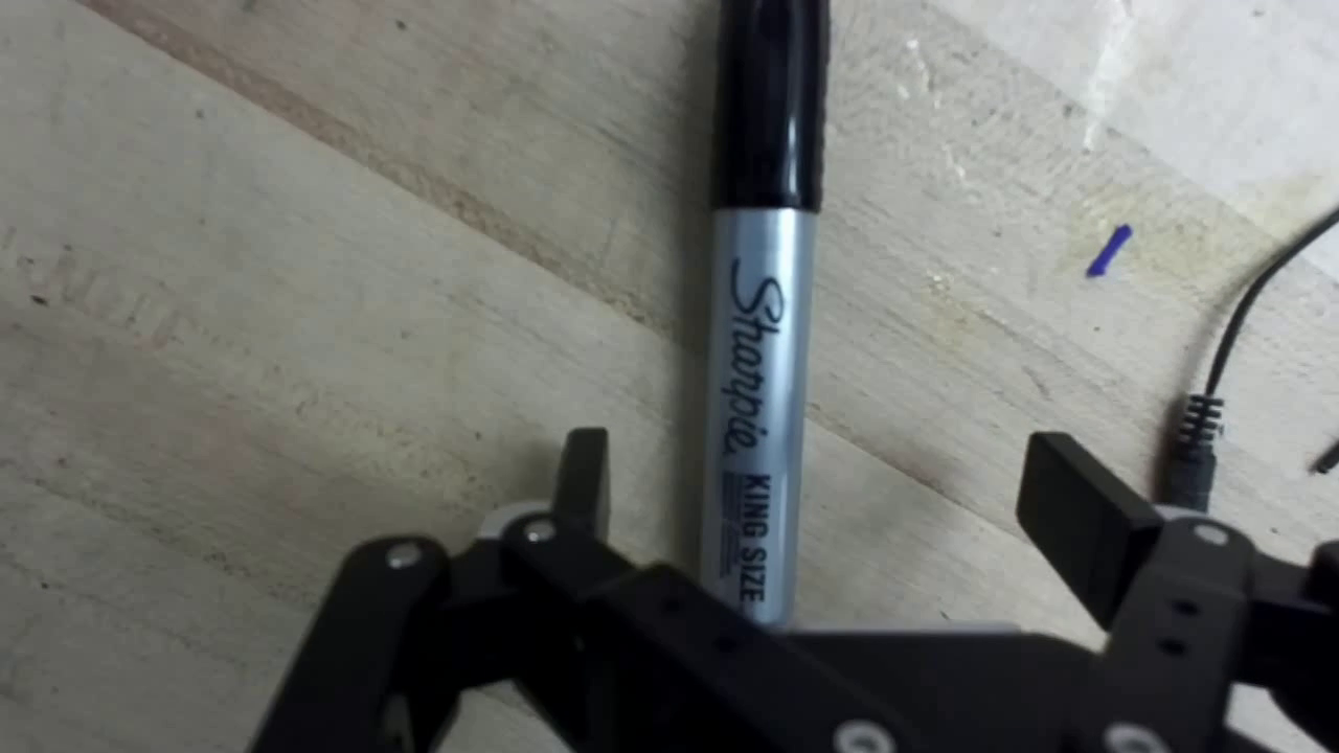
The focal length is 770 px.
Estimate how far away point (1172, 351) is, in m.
0.181
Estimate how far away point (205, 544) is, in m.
0.164
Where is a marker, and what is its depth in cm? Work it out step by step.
Position in the image: (741, 369)
Opposite edges: (712, 309), (809, 313)
Size in the image = √((809 - 712)² + (313 - 309)²) = 97 px
True size ≈ 1.9 cm
Distance from the camera = focal length × true size / size in the image = 770 × 1.9 / 97 = 15.1 cm
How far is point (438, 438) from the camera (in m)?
0.166
